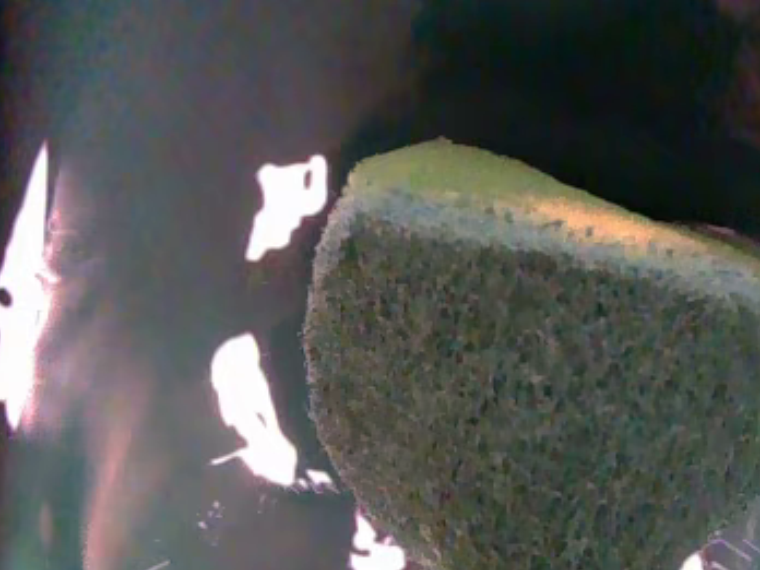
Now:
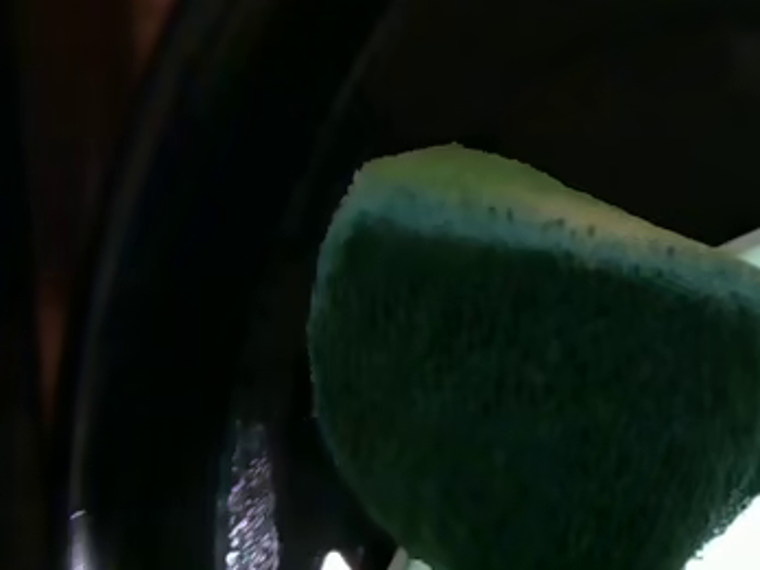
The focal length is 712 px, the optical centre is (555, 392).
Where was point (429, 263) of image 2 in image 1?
moved
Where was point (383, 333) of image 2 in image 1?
moved
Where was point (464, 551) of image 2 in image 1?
moved
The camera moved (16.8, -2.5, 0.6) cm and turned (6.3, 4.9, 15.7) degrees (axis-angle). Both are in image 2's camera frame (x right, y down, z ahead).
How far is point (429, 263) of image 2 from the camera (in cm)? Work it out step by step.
In image 1: it moved, so can't triangulate
Depth: about 7.2 cm
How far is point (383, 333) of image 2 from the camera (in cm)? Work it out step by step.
In image 1: it moved, so can't triangulate
Depth: about 7.4 cm
